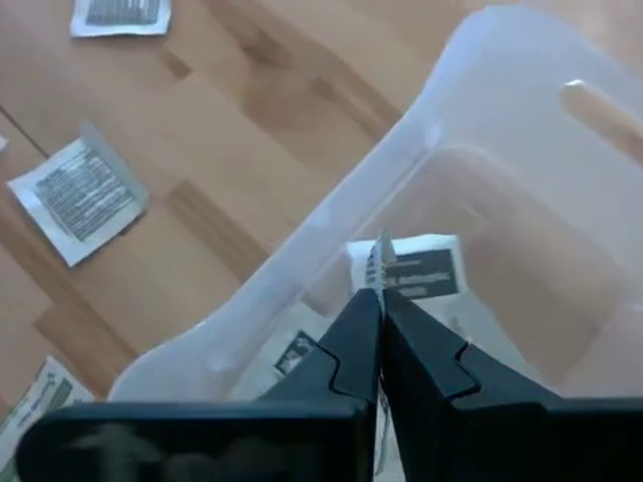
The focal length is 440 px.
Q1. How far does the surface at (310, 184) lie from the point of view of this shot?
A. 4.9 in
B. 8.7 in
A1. B

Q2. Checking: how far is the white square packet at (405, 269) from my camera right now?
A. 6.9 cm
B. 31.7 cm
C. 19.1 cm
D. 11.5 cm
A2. C

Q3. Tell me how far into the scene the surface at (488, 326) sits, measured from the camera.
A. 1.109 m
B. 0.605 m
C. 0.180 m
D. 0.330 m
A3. C

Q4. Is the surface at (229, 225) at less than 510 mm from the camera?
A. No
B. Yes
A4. B

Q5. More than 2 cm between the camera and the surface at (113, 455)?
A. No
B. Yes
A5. B

